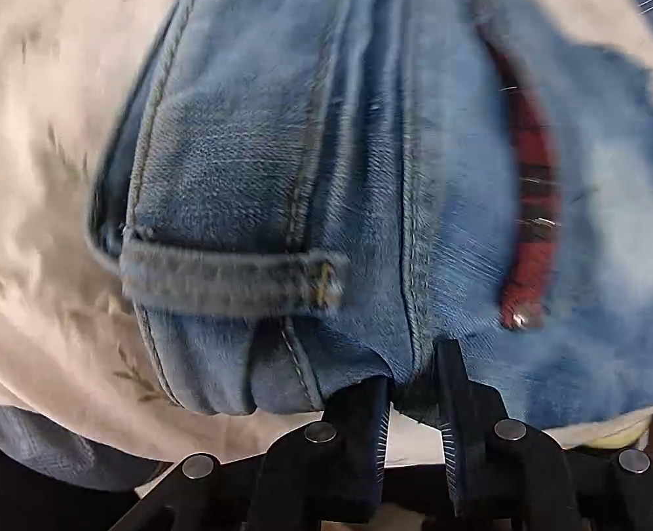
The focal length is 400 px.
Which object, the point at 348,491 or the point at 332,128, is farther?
the point at 332,128

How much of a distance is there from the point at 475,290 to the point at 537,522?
0.091 m

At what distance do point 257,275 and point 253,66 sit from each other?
61 mm

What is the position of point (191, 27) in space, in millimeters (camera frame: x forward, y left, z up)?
(105, 45, 71)

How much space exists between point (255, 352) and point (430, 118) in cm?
9.4

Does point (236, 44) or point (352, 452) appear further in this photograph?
point (236, 44)

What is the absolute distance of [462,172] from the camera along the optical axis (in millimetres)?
134

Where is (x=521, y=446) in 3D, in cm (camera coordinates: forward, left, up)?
(6.7, -3.6, -3.6)

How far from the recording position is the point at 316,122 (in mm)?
108

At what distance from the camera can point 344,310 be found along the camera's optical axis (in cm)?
10.4

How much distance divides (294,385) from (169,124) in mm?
74

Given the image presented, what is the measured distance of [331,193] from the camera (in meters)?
0.105

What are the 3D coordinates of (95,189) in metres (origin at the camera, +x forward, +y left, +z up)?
(0.099, 0.066, 0.019)

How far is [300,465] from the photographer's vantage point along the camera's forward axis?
0.072m

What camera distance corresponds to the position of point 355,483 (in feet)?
0.229

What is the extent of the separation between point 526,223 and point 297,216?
9.9 cm

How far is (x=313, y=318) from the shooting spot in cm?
10.1

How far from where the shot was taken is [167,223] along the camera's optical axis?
3.67 inches

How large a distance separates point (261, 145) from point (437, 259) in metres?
0.063

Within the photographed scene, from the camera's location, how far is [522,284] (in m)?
0.144

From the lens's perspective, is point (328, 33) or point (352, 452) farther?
point (328, 33)
